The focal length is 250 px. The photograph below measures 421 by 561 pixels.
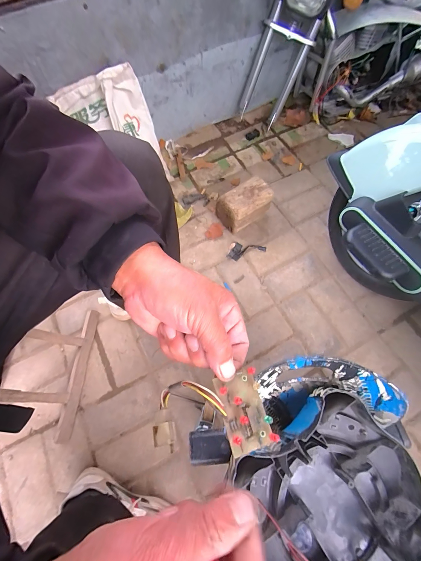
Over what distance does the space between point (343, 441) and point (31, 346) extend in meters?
0.793

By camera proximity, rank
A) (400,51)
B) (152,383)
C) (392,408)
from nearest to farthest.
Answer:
(392,408)
(152,383)
(400,51)

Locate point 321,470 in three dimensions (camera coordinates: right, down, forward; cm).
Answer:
(16.8, 28.7, 37.2)

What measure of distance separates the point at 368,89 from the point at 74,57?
1143 millimetres

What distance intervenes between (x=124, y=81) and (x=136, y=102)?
0.230 ft

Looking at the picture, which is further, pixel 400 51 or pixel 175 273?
pixel 400 51

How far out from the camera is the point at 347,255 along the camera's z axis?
75.0cm

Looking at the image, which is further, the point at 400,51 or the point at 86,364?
the point at 400,51

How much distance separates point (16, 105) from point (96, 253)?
0.155 meters

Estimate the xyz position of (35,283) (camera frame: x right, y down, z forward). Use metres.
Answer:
(-0.223, 0.004, 0.314)

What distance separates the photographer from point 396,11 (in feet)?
2.742

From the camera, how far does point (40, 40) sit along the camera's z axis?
0.590 m

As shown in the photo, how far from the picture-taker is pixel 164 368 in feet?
2.195

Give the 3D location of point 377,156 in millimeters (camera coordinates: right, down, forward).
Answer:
(418, -309, 616)

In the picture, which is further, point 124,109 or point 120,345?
point 124,109

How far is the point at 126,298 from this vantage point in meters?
0.227

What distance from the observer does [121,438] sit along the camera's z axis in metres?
0.603

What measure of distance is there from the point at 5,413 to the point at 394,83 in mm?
1608

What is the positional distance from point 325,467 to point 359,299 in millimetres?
515

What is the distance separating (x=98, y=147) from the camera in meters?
0.260

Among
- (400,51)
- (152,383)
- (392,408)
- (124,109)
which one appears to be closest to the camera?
(392,408)

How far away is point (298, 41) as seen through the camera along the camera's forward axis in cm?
88.7

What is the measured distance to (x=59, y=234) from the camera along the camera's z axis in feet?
0.789
